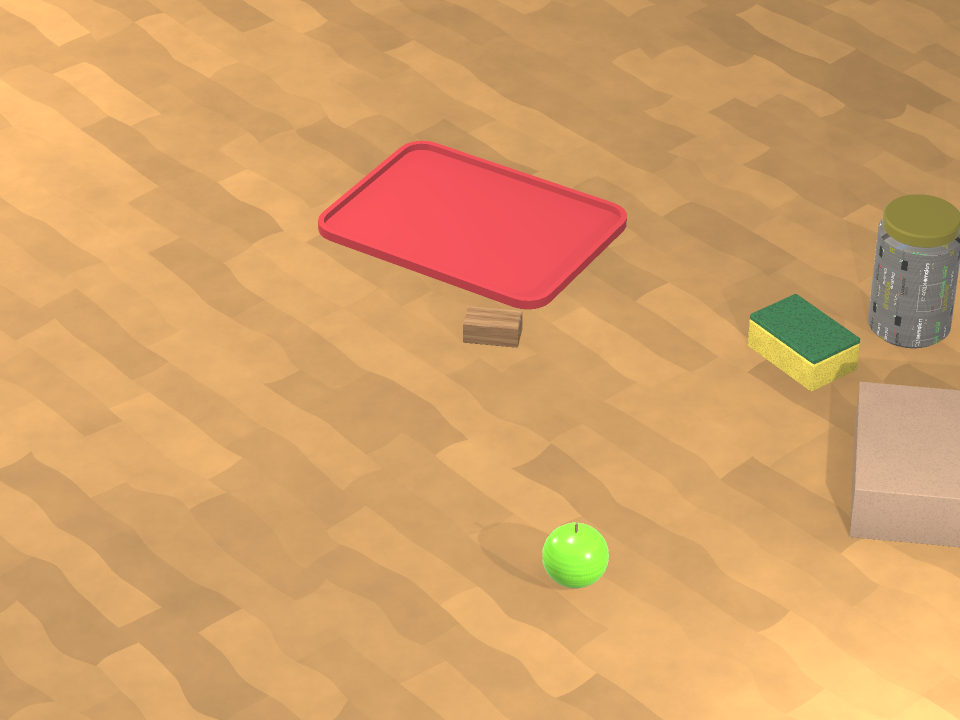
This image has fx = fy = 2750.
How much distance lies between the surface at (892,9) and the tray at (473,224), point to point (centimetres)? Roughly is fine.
71 centimetres

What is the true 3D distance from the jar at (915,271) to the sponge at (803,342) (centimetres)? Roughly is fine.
13 centimetres

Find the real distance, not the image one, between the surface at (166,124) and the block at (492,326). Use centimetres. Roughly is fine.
57 centimetres

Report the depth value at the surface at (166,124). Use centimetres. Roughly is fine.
318 centimetres

